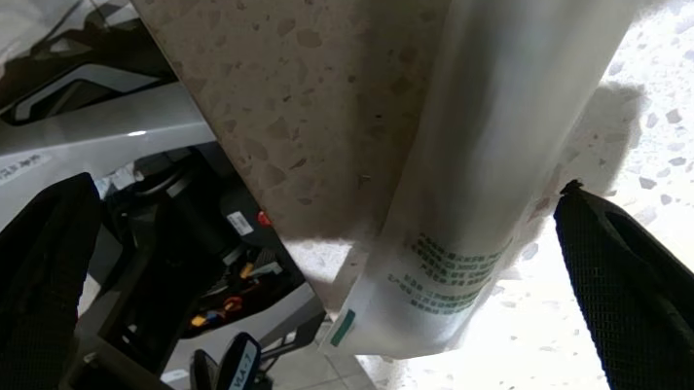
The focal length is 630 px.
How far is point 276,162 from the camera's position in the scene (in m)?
0.132

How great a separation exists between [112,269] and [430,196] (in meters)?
0.883

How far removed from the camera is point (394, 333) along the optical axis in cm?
13.9

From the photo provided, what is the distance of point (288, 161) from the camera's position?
0.432 ft

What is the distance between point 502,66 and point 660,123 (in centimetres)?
4.2

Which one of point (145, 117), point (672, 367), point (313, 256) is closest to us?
point (672, 367)

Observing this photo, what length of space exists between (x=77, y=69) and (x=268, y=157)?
0.758 metres

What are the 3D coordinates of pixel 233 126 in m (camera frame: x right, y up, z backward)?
(-0.023, 0.014, -0.127)

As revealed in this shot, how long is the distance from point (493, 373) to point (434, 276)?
58 millimetres

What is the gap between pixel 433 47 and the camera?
0.120 meters

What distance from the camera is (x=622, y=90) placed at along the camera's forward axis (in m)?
0.127

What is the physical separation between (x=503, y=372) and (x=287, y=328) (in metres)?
0.957

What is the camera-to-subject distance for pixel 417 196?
126 mm

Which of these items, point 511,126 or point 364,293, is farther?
point 364,293

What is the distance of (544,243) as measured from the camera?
0.148m

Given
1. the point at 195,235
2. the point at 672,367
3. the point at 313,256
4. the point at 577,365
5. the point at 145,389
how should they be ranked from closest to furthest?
the point at 672,367 → the point at 313,256 → the point at 577,365 → the point at 145,389 → the point at 195,235

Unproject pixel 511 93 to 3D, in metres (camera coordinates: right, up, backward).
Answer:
(0.027, 0.017, -0.112)

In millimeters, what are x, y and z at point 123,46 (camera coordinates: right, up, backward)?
(-315, 209, -877)

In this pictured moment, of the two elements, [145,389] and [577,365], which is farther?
[145,389]

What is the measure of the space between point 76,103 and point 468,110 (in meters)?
0.792

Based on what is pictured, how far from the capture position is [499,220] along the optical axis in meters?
0.124

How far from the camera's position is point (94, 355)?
2.162ft

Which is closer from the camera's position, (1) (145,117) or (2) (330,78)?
(2) (330,78)
